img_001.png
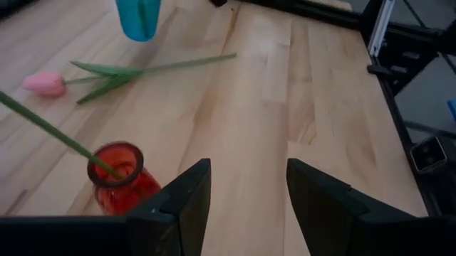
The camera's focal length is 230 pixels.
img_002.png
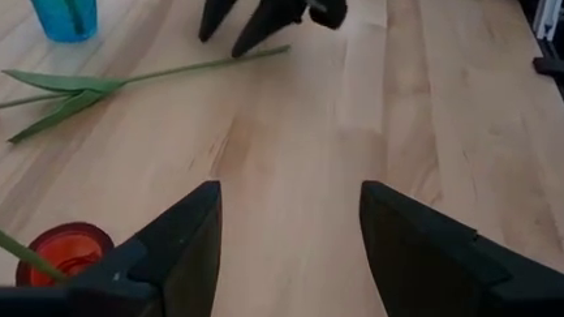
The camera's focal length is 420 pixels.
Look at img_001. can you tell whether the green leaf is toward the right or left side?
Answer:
left
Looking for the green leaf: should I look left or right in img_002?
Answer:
left
